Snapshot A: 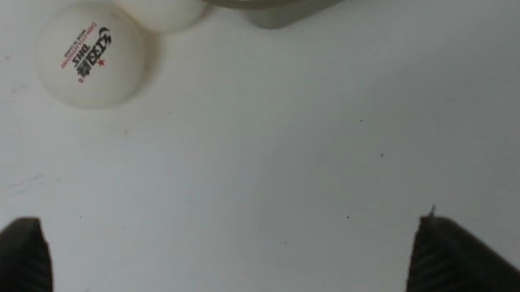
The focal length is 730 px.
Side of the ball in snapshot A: left.
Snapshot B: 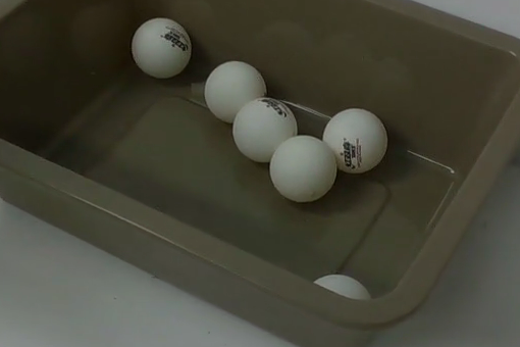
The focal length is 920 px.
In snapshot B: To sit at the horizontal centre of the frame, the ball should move right.
